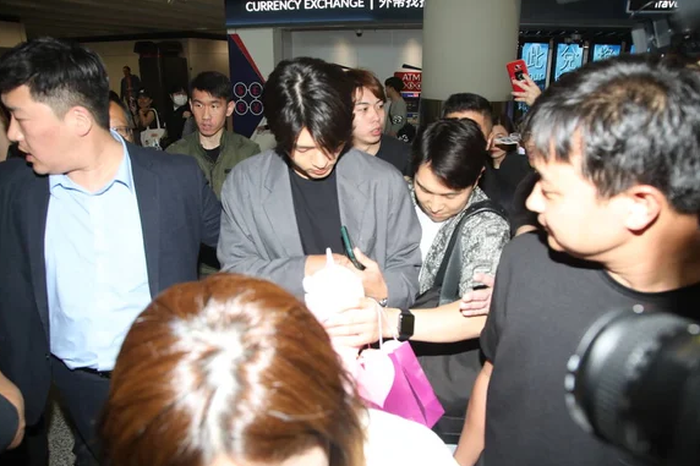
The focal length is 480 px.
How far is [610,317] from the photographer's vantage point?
0.52 m

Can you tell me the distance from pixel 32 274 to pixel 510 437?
5.50 ft

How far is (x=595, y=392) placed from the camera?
0.52 m

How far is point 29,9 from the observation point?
11800 millimetres

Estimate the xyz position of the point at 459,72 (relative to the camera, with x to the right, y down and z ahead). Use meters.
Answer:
(1.17, -1.71, 5.11)

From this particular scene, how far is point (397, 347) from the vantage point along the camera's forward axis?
1.35 m

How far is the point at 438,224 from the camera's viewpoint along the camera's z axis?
1.88 meters

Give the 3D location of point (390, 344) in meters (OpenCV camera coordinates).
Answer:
(0.12, 0.32, 1.38)

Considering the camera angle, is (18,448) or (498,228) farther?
(18,448)

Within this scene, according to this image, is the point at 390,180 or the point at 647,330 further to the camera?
the point at 390,180

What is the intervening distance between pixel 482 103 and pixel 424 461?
2.51 meters

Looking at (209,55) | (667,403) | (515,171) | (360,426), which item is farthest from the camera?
(209,55)

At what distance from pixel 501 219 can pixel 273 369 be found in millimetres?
1197

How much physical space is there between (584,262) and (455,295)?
623 millimetres

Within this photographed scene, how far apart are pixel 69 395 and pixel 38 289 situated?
0.51 meters

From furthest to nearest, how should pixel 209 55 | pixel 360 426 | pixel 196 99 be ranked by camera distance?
pixel 209 55 → pixel 196 99 → pixel 360 426

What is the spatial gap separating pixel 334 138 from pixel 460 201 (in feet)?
1.74

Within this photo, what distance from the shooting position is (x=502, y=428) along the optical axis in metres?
1.15

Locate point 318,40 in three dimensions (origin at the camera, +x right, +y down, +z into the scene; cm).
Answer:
(-56, -348, 868)

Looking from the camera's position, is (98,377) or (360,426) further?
(98,377)

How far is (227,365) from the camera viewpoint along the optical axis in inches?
26.0

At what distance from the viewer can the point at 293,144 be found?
1.64m

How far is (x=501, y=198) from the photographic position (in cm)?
227
